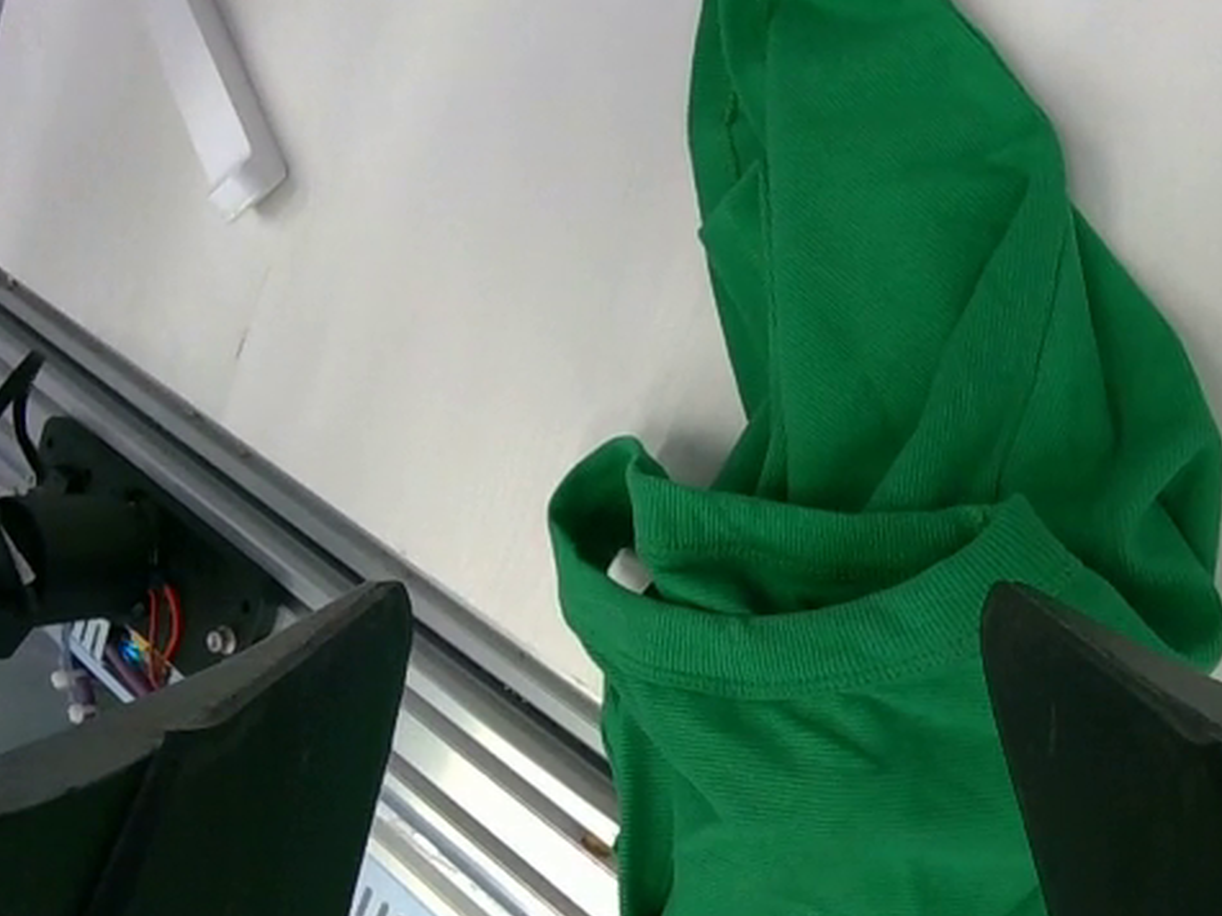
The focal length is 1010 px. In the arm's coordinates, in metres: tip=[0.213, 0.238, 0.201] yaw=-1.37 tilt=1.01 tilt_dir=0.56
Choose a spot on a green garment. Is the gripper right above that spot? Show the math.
Green garment: pixel (978, 412)
Spot straight below the gripper: (939, 570)
Offset right in the picture ≈ 0.002 m
Offset up in the picture ≈ 0.042 m
Picture right, in the arm's axes = (cos(yaw), sin(yaw)) = (cos(-1.37), sin(-1.37)) = (0.199, -0.980)
Picture up, in the arm's axes = (-sin(yaw), cos(yaw)) = (0.980, 0.199)
Move = offset right · picture right + offset up · picture up = 0.002 · (0.199, -0.980) + 0.042 · (0.980, 0.199) = (0.042, 0.006) m
Target = tip + move = (0.213, 0.238) + (0.042, 0.006) = (0.255, 0.244) m
Distance to move = √(0.042² + 0.006²) = 0.042 m
Lined up (within 0.02 m)? 0.042 ≥ 0.02, so no
